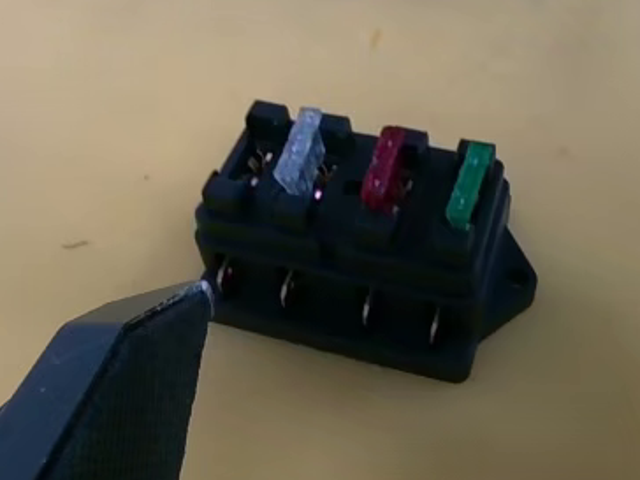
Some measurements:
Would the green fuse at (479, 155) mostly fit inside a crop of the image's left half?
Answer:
no
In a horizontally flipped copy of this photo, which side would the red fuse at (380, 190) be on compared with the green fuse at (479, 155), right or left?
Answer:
right
